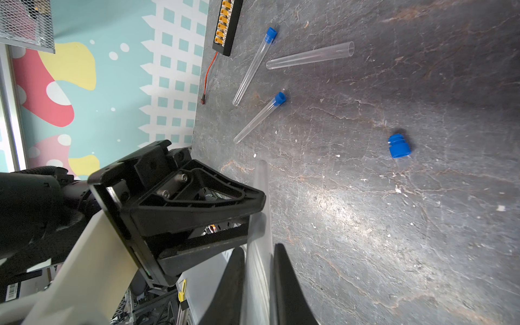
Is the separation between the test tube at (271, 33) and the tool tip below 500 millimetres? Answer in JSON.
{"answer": true}
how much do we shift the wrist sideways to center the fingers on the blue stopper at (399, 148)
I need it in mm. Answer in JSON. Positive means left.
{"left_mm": -139}
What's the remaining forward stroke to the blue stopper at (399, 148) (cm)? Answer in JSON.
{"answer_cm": 10.1}
